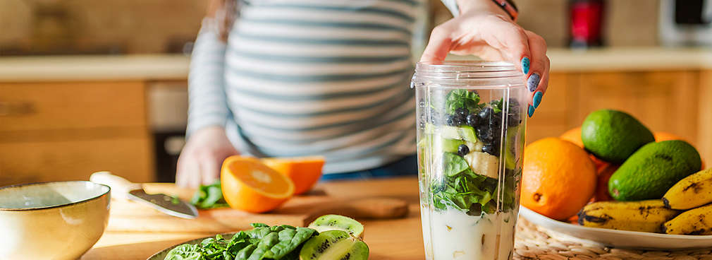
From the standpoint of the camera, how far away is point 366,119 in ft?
3.54

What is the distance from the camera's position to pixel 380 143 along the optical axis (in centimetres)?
110

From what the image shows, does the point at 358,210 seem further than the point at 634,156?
Yes

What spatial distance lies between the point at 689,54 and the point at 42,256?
95.8 inches

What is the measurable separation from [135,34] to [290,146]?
1829 mm

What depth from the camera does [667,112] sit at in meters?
2.28

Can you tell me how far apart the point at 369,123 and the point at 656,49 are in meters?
2.05

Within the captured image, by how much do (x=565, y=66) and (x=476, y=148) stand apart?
6.14ft

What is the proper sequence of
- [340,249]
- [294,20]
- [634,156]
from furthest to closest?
[294,20] → [634,156] → [340,249]

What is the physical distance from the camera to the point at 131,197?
64 cm

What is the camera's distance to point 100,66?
2.04 m

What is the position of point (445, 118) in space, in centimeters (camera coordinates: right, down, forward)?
(8, -1, 47)

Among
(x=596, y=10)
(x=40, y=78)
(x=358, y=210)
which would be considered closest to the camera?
(x=358, y=210)

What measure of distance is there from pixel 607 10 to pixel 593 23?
1.25ft

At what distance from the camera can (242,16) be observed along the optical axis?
43.3 inches

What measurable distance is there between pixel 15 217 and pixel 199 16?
91.0 inches

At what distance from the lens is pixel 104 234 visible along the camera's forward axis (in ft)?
2.10

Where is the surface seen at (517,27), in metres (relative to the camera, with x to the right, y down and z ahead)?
(0.14, -0.09, 0.47)

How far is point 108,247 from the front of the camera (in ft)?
1.97

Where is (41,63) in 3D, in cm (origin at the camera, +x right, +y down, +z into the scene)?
(-123, -26, 212)

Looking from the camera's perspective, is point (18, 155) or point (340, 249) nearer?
point (340, 249)

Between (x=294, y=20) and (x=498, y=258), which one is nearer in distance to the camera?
(x=498, y=258)

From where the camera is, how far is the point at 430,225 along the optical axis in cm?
51
